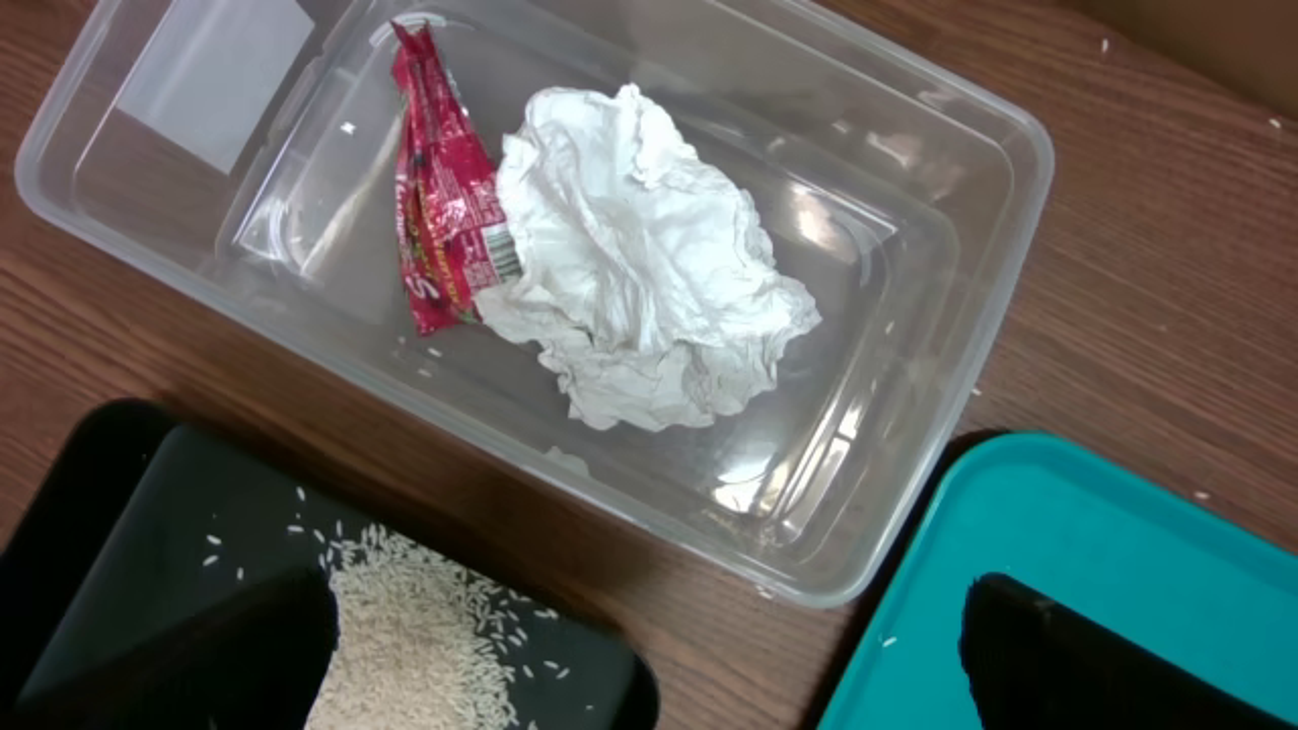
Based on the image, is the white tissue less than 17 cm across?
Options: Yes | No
Yes
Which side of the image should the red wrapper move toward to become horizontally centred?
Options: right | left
right
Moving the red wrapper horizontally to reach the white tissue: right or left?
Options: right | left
right
